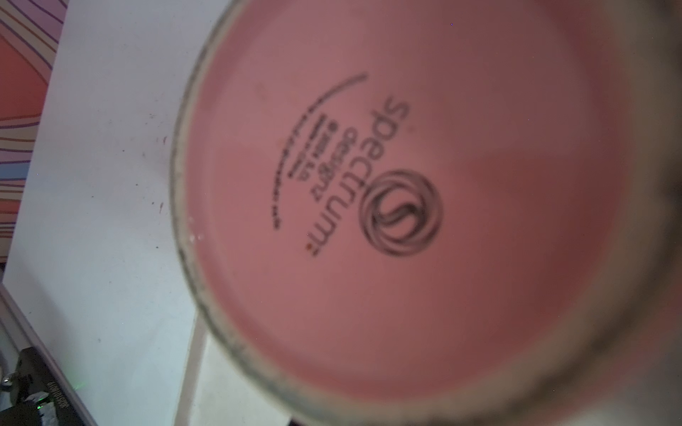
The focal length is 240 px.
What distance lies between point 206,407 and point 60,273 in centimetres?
28.2

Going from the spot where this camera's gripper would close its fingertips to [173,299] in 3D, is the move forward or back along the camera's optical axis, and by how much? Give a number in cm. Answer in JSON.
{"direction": "forward", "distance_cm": 12.6}

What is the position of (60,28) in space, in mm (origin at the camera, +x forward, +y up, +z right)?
(397, 288, -443)

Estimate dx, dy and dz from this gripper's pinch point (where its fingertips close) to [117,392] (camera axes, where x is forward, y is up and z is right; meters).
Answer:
(0.149, -0.123, -0.214)

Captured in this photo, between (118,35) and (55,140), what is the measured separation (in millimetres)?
179

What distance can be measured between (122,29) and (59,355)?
384mm

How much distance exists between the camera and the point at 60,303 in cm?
30.2

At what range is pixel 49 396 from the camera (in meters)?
0.275

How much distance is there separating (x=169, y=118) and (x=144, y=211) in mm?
93

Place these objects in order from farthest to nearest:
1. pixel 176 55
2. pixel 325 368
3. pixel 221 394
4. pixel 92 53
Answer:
1. pixel 92 53
2. pixel 176 55
3. pixel 221 394
4. pixel 325 368

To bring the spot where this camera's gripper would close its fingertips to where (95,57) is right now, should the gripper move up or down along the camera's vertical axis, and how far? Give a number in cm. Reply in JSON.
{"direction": "up", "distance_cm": 24.1}

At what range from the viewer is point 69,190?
0.313 m

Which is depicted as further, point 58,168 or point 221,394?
point 58,168

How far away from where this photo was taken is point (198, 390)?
197 mm

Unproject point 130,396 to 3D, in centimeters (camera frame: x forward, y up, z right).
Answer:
(23.5, -17.0, -19.3)

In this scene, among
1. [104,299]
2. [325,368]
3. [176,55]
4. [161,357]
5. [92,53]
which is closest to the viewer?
[325,368]

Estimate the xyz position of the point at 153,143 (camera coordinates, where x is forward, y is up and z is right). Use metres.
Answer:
(0.249, 0.067, -0.180)

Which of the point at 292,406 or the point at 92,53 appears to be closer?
the point at 292,406

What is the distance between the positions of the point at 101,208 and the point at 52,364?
0.650 ft

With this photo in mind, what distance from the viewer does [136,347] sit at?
0.775ft

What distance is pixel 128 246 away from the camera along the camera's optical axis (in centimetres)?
25.3

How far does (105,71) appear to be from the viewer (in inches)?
11.77

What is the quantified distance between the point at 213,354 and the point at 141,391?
0.106m

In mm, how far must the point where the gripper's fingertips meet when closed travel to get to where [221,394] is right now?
151

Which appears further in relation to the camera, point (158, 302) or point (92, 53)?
point (92, 53)

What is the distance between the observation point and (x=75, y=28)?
13.40 inches

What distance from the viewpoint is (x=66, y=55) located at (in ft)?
1.140
